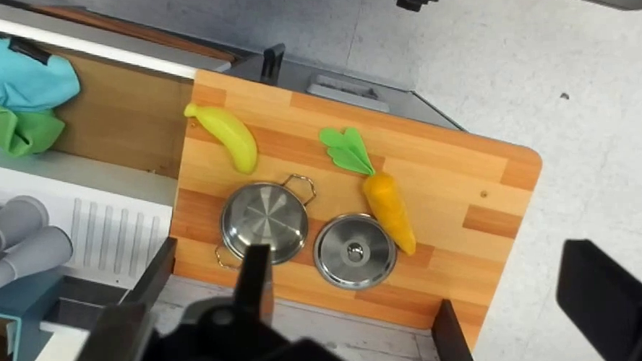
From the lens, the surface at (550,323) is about 125.3 centimeters away.
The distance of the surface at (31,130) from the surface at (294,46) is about 60.6 centimeters.
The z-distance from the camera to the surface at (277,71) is 77.4 centimeters.
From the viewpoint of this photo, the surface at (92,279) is 64.3 centimeters away.
